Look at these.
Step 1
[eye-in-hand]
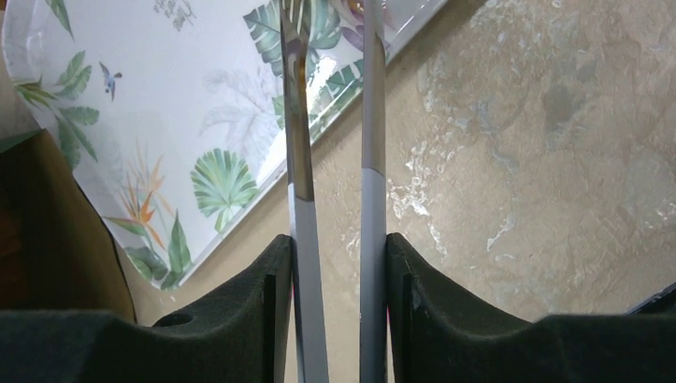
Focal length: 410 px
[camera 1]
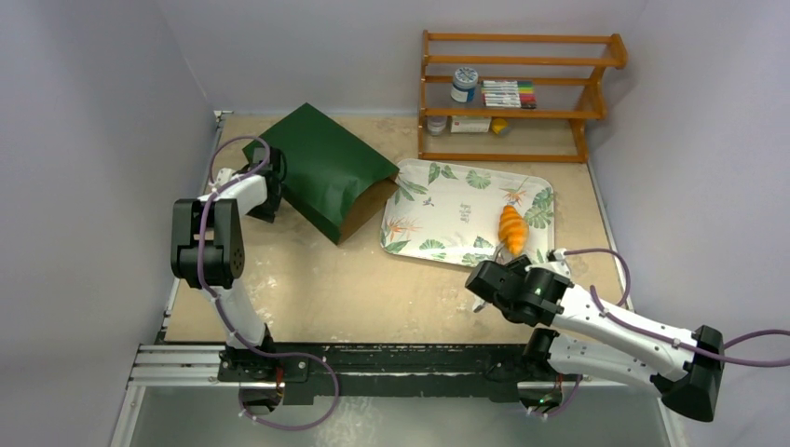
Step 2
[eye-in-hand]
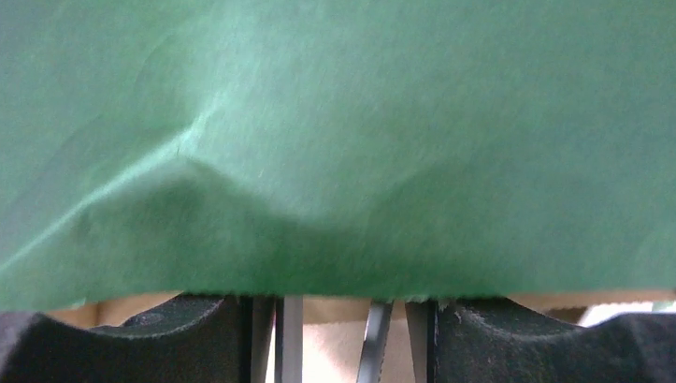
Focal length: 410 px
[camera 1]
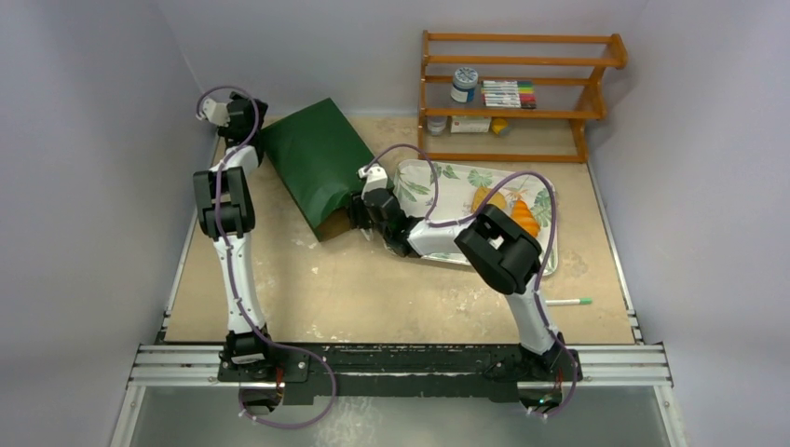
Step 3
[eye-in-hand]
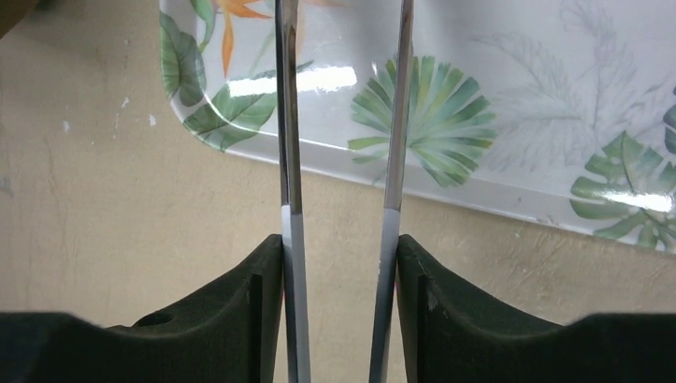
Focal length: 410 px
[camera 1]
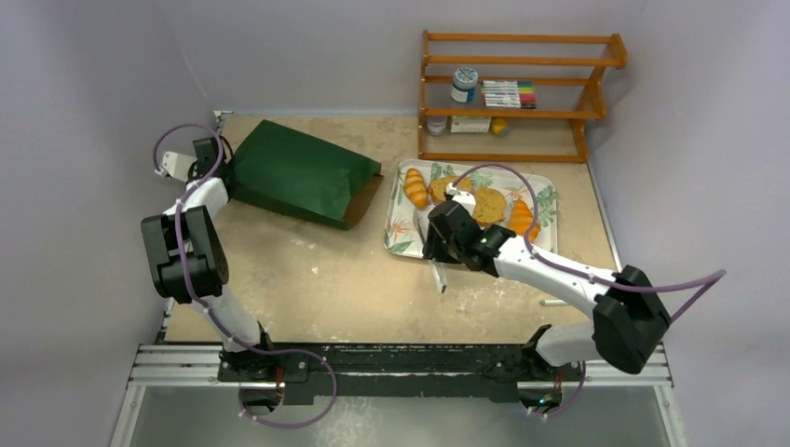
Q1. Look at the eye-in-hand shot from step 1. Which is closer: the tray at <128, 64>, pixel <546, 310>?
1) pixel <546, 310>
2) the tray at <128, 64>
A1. 1

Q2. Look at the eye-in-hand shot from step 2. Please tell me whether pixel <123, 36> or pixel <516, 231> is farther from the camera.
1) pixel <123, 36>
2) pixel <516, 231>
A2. 1

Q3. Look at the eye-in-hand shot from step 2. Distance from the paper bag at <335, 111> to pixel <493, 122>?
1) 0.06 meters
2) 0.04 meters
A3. 2

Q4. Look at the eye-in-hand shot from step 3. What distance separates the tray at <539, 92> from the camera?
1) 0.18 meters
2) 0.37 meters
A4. 1

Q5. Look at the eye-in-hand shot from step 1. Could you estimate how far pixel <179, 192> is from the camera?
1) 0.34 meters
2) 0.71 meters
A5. 1

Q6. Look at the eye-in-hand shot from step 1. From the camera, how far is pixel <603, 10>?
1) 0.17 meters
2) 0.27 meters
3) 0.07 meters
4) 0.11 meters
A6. 1

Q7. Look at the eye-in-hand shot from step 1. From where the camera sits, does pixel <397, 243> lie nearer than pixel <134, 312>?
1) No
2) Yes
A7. 2

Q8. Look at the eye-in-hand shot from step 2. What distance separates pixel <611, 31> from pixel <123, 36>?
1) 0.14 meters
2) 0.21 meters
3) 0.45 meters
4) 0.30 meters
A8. 1

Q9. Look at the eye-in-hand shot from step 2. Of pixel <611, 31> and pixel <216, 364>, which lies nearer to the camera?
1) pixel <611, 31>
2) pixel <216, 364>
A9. 2

